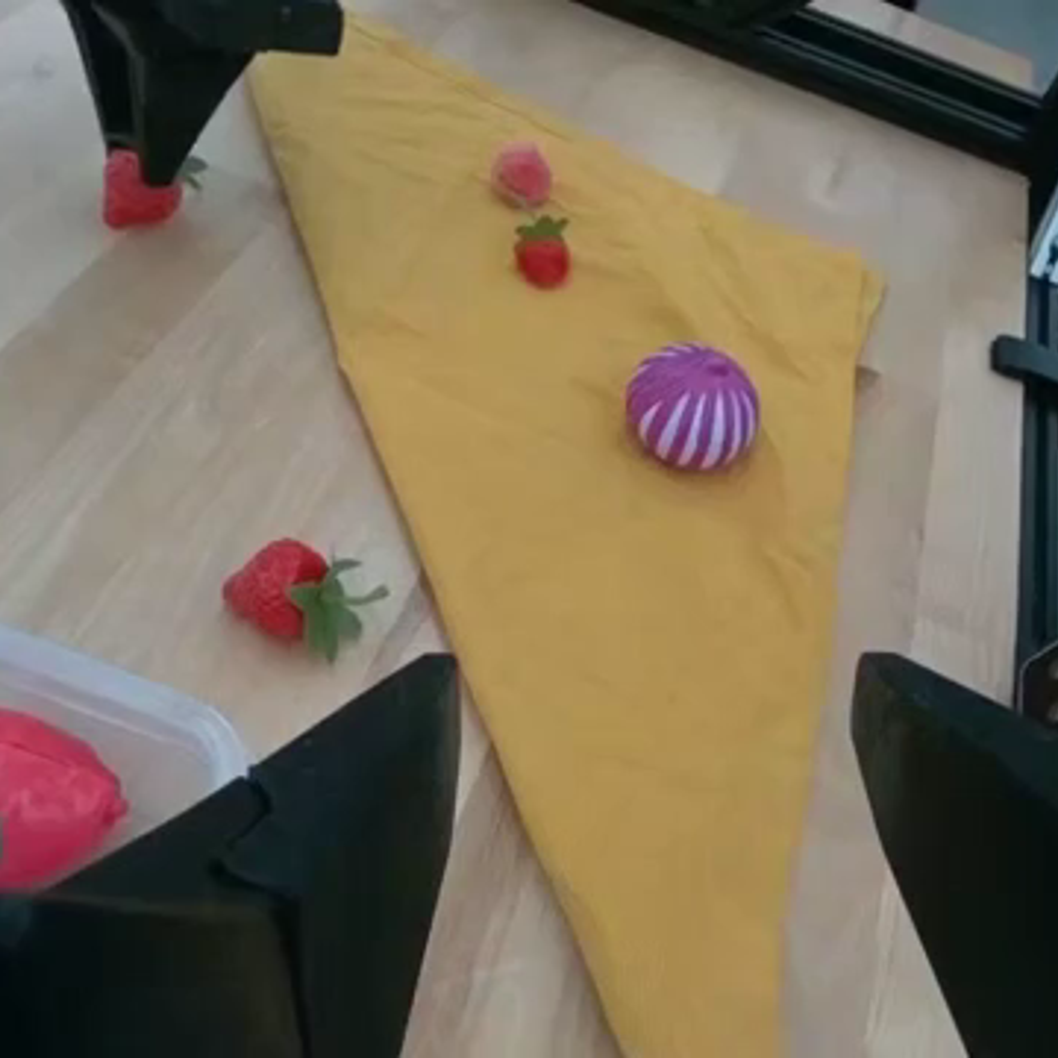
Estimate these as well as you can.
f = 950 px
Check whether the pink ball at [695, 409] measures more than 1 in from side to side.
Yes.
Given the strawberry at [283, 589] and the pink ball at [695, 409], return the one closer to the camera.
The strawberry.
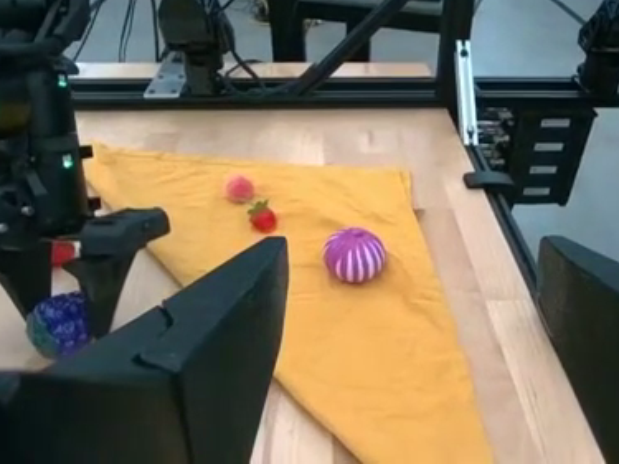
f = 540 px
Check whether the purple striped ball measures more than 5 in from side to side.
No.
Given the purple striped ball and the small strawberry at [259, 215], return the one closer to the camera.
The purple striped ball.
